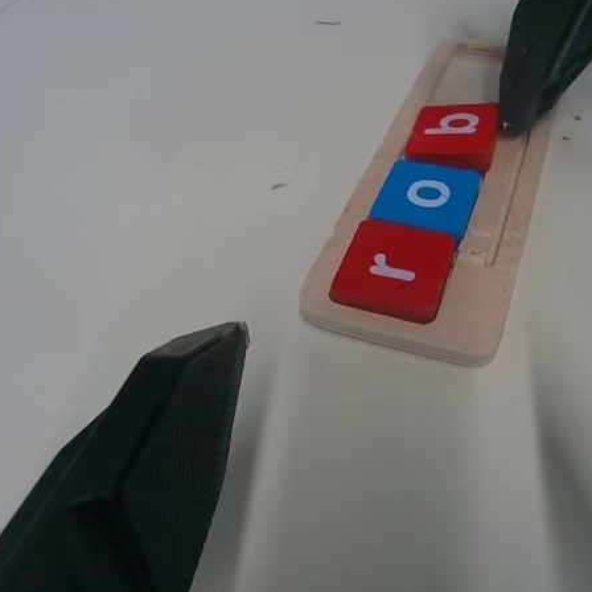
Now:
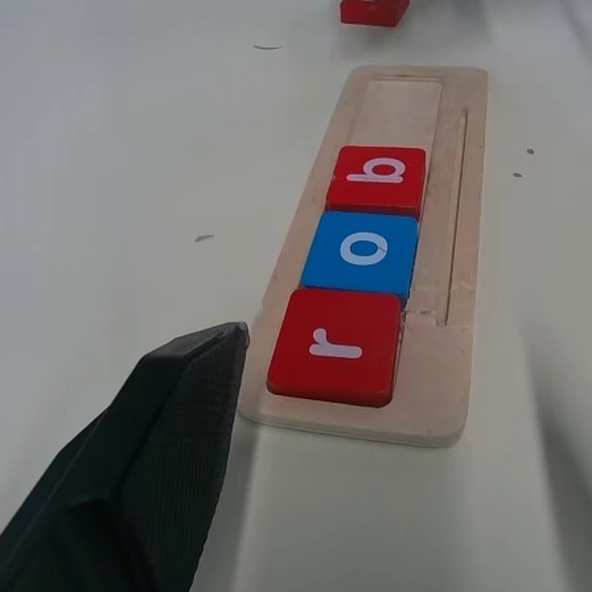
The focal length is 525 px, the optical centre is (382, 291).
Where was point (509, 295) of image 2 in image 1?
[552, 244]
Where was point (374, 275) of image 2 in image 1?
[435, 216]
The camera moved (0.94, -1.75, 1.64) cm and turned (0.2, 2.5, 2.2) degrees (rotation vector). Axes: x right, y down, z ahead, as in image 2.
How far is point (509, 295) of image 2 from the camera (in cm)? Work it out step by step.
In image 1: (552, 244)
Lens distortion: small
Corrected for the turn = (552, 244) rotated by (-0.2, -2.5, -2.2) degrees = (525, 240)
Parallax in y = 240 - 295 = -55 px
Pixels from centre = 240 - 291 = -51 px
Depth = (focal length * move down - pixels from centre * move ahead) / parallax = (525 * (-1.75) - (-51) * 1.64) / (-55) = (-918.75 - (-83.64)) / (-55) = -835.11 / (-55) = 15.2 cm
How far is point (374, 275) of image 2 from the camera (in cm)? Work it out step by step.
In image 1: (435, 216)
Lens distortion: small
Corrected for the turn = (435, 216) rotated by (-0.2, -2.5, -2.2) degrees = (409, 217)
Parallax in y = 217 - 275 = -58 px
Pixels from centre = 217 - 291 = -74 px
Depth = (focal length * move down - pixels from centre * move ahead) / parallax = (525 * (-1.75) - (-74) * 1.64) / (-58) = (-918.75 - (-121.36)) / (-58) = -797.39 / (-58) = 13.7 cm
